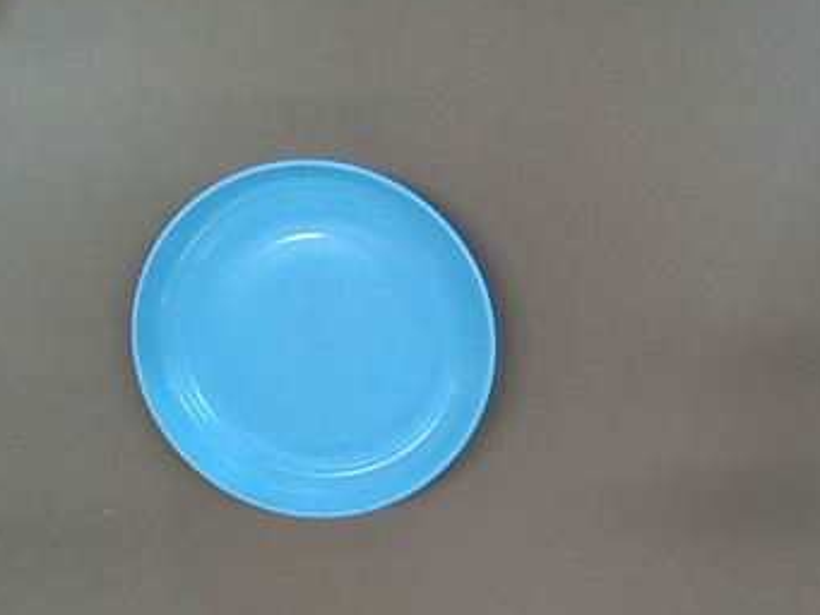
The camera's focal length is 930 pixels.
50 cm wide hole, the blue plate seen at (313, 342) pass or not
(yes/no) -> Yes
